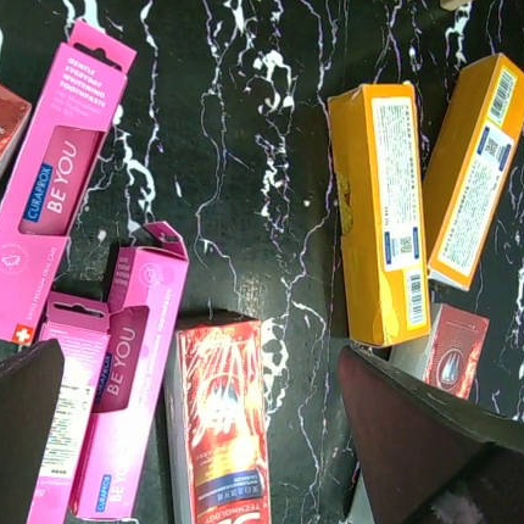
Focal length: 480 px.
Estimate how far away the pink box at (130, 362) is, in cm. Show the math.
True size ≈ 17.7 cm
Opposite edges: (97, 520), (161, 222)
Size in pixels = √((161 − 97)² + (520 − 222)²) = 305 px
Depth = focal length × true size ÷ size in pixels = 480 × 17.7 ÷ 305 = 27.9 cm
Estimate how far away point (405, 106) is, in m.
0.335
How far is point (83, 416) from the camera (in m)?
0.267
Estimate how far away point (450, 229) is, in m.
0.362
